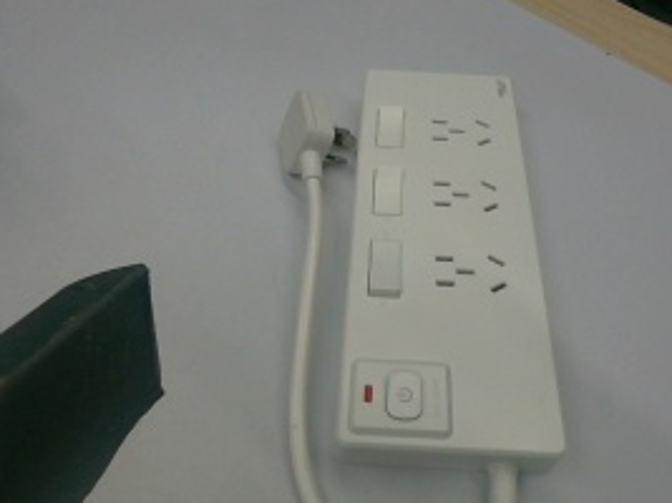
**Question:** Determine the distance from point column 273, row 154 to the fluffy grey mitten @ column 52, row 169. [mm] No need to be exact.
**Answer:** no fluffy grey mitten in this image

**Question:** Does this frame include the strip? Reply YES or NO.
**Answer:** YES

